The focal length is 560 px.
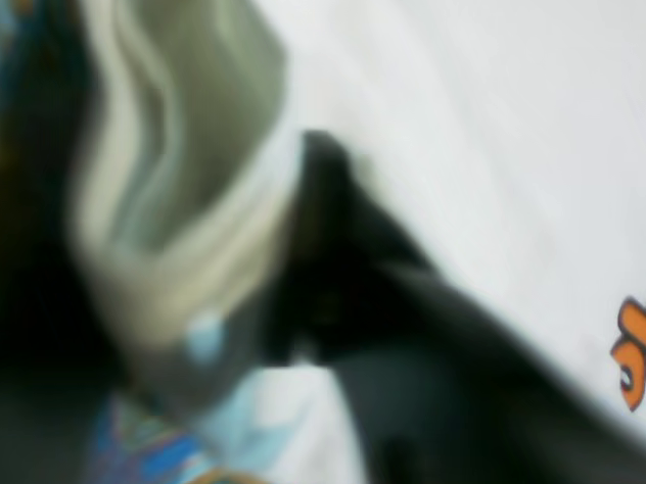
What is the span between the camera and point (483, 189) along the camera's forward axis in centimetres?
16.3

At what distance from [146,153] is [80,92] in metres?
0.016

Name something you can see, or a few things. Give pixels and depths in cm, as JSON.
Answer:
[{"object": "T-shirt", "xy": [495, 84], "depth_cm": 16.1}]

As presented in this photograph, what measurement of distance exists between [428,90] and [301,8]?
4.4cm

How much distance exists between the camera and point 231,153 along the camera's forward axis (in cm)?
10.4

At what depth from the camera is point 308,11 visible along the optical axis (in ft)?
0.380

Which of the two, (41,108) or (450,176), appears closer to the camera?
(41,108)

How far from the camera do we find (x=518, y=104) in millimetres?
168

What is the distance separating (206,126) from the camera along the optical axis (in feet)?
0.337

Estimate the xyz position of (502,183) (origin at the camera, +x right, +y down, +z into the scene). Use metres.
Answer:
(0.050, -0.017, 0.168)

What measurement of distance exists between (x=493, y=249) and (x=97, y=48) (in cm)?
12.4

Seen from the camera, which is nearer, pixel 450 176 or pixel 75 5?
pixel 75 5

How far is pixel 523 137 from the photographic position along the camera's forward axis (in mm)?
172

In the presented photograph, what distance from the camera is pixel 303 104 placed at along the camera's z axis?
11.8 centimetres

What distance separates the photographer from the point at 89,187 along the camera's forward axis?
0.299ft

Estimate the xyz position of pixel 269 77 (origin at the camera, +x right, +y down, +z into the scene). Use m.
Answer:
(-0.011, -0.034, 0.111)

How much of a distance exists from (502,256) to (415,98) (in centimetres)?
5.9
